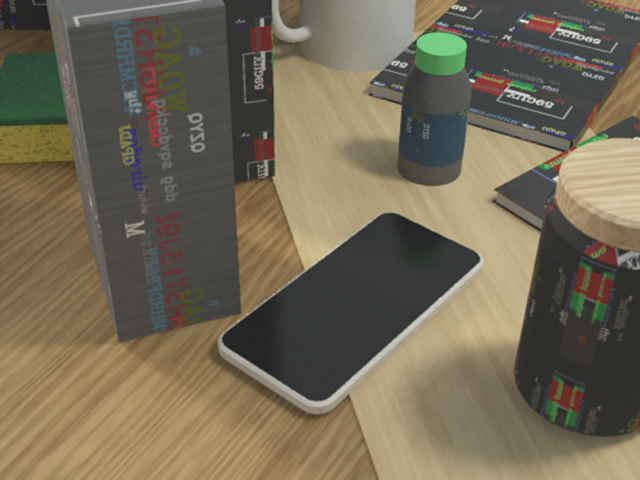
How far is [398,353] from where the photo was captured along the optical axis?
49.8 centimetres

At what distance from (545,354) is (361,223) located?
0.583 ft

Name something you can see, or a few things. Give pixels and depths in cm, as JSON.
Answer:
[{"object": "phone", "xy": [349, 311], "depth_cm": 51.1}, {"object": "box", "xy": [153, 155], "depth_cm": 44.2}]

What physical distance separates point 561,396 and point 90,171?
240 millimetres

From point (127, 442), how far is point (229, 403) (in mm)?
53

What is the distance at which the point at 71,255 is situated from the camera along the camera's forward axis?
0.560 m

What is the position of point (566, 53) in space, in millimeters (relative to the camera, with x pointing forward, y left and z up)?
(739, -190, 144)

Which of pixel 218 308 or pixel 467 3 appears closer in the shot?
pixel 218 308

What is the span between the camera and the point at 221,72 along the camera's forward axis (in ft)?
1.408

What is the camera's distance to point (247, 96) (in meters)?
0.581

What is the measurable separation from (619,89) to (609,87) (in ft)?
0.087

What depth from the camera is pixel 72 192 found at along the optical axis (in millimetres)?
610

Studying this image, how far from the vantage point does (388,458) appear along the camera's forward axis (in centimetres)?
44.5

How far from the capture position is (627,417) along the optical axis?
0.442m

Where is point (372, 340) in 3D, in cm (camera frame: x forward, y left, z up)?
(49.4, -2.7, -5.2)

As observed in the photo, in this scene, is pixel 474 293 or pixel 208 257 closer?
pixel 208 257

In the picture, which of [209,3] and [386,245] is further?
[386,245]

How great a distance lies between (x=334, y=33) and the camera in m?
0.719
